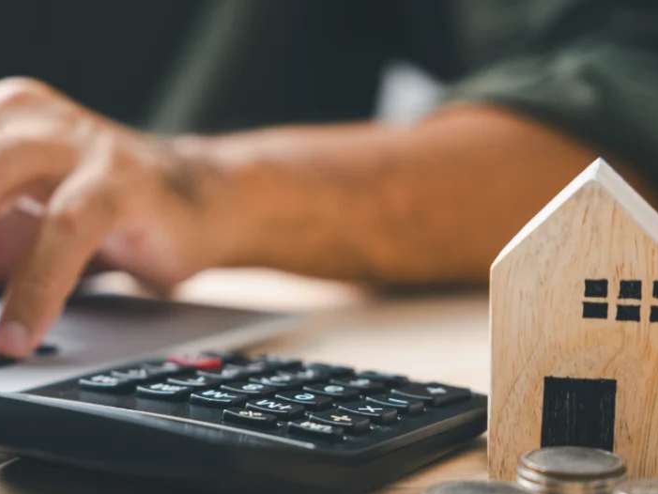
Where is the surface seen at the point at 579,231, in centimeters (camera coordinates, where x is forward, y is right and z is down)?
(30, 8, 0)

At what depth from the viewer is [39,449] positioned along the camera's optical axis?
0.93ft

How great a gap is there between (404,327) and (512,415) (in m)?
0.30

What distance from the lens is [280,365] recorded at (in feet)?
1.29

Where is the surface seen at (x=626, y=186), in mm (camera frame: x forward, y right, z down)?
(319, 97, -20)

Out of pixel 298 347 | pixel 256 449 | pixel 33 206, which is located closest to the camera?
pixel 256 449

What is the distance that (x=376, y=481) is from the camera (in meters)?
0.30

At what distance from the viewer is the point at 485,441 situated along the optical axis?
0.37 metres

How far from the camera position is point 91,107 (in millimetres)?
1170

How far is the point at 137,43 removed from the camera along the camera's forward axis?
1185mm

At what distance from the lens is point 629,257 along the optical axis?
0.30 m

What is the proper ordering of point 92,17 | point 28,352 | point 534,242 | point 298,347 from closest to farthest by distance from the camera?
point 534,242, point 28,352, point 298,347, point 92,17

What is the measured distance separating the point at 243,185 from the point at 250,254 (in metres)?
0.05

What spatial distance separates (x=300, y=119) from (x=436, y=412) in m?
0.91

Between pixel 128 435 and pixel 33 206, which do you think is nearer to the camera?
pixel 128 435

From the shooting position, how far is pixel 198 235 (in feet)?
2.15

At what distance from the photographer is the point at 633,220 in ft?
0.98

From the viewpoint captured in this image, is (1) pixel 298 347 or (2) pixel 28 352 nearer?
(2) pixel 28 352

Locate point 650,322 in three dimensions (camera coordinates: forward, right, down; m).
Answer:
(0.30, 0.10, 0.02)

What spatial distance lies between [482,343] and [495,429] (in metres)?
0.24

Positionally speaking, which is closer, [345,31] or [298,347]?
[298,347]

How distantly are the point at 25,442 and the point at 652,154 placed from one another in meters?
0.58

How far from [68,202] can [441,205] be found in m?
0.33
